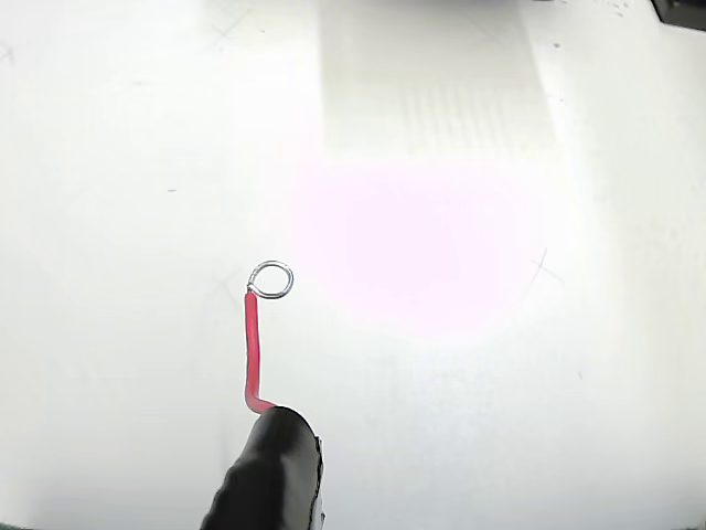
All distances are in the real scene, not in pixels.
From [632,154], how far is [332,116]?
121 millimetres

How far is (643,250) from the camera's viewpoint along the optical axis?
270mm

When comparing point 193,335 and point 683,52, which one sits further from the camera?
point 683,52

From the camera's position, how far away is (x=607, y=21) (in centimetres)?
32.3

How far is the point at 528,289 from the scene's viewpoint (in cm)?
26.0

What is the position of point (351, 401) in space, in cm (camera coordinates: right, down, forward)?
(-0.7, 4.3, 23.8)

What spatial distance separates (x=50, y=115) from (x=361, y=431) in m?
0.177

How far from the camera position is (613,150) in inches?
11.40

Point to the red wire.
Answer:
[254,354]

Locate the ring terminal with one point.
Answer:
(271,279)

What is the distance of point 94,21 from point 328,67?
11.1 centimetres

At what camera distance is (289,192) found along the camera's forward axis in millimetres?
270

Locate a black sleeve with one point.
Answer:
(269, 474)

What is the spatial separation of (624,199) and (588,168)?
0.74 inches

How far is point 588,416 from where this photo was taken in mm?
241

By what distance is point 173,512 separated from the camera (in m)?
0.218

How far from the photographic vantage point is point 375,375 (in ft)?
0.796

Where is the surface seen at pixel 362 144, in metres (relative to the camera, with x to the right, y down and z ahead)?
(-0.004, -0.045, 0.281)
